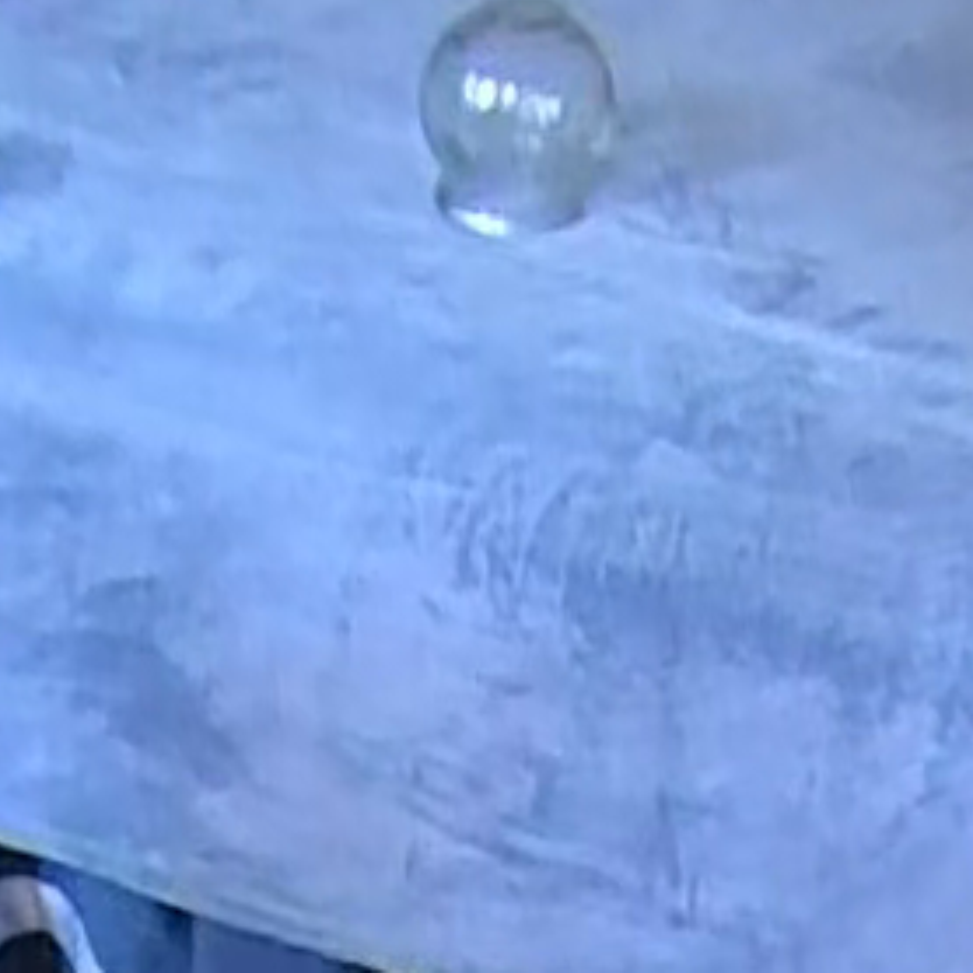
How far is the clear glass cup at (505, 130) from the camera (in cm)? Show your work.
Edge pixels: (521, 0), (520, 235)
Real size ≈ 9.0 cm
Apparent size = √((521 − 520)² + (235 − 0)²) = 235 px
Focal length ≈ 1990 px
Distance = focal length × real size ÷ apparent size = 1990 × 9.0 ÷ 235 = 76.2 cm
